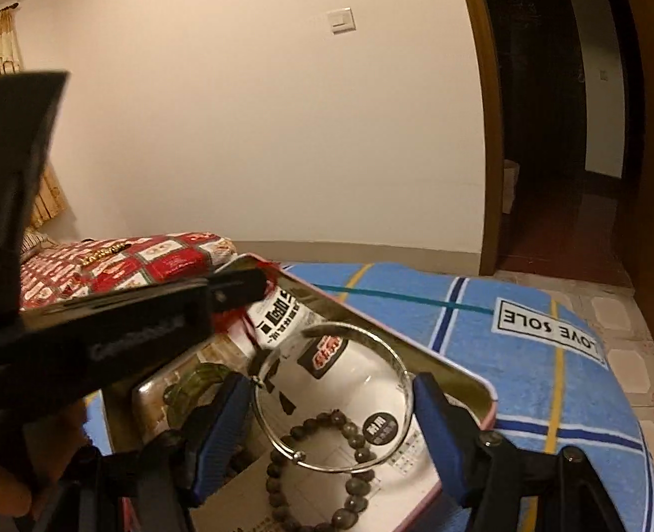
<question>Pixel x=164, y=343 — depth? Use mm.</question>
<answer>About 65 mm</answer>
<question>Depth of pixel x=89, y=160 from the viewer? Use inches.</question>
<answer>About 63 in</answer>
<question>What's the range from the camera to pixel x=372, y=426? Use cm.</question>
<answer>About 14 cm</answer>
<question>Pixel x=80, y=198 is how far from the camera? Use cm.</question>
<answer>About 163 cm</answer>
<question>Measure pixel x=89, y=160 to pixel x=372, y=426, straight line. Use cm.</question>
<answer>About 239 cm</answer>
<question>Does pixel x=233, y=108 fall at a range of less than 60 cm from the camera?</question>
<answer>No</answer>
